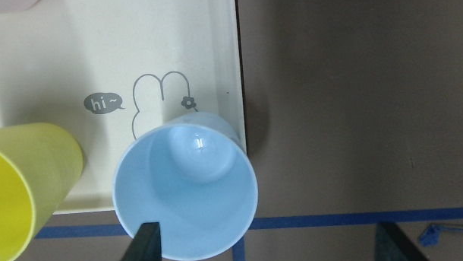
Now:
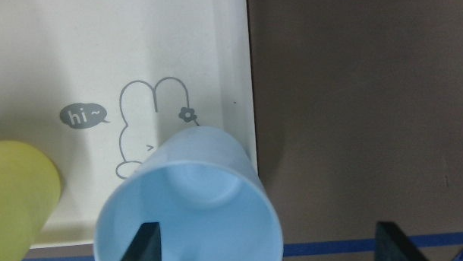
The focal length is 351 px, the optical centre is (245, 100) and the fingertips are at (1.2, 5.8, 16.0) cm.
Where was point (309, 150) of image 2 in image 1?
[290, 133]
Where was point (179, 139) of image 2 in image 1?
[180, 119]
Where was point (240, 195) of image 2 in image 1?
[231, 170]
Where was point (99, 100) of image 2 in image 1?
[116, 90]
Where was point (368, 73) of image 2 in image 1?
[339, 68]
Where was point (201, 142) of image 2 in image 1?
[198, 124]
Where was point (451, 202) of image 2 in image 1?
[417, 182]
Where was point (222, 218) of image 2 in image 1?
[216, 188]
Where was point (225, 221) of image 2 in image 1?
[218, 190]
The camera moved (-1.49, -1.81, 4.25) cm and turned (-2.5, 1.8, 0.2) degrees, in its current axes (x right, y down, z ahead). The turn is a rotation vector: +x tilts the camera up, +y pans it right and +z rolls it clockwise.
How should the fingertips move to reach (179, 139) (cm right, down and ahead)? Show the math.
Same point in image 1: (180, 119)
Lens distortion: small
Without the rotation = (180, 119) rotated by (2.5, -1.8, -0.2) degrees = (169, 104)
Shift in y = 104 - 139 = -35 px
Pixels from centre = 104 - 100 = 4 px
Depth = (focal length * move down - pixels from centre * move ahead) / shift = (351 * (-1.81) - 4 * 4.25) / (-35) = (-635.31 - 17) / (-35) = -652.31 / (-35) = 18.6 cm
Right of the camera = (x - centre x) * depth / focal length = (179 - 245) * 18.6 / 351 = -3.5 cm
Down from the camera = (y - centre y) * depth / focal length = (139 - 100) * 18.6 / 351 = 2.1 cm
Offset = (right, down, depth) - fingertips = (-3.5, 2.1, 18.6) - (1.2, 5.8, 16.0) = (-4.7, -3.7, 2.6) cm
Would the fingertips close on that exact spot? no
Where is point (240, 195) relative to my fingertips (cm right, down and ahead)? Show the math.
Same point in image 1: (231, 170)
Lens distortion: small
Without the rotation = (231, 170) rotated by (2.5, -1.8, -0.2) degrees = (220, 154)
Shift in y = 154 - 195 = -41 px
Pixels from centre = 154 - 100 = 54 px
Depth = (focal length * move down - pixels from centre * move ahead) / shift = (351 * (-1.81) - 54 * 4.25) / (-41) = (-635.31 - 229.5) / (-41) = -864.81 / (-41) = 21.1 cm
Right of the camera = (x - centre x) * depth / focal length = (240 - 245) * 21.1 / 351 = -0.3 cm
Down from the camera = (y - centre y) * depth / focal length = (195 - 100) * 21.1 / 351 = 5.7 cm
Offset = (right, down, depth) - fingertips = (-0.3, 5.7, 21.1) - (1.2, 5.8, 16.0) = (-1.5, -0.1, 5.1) cm
Would the fingertips close on that exact spot? no
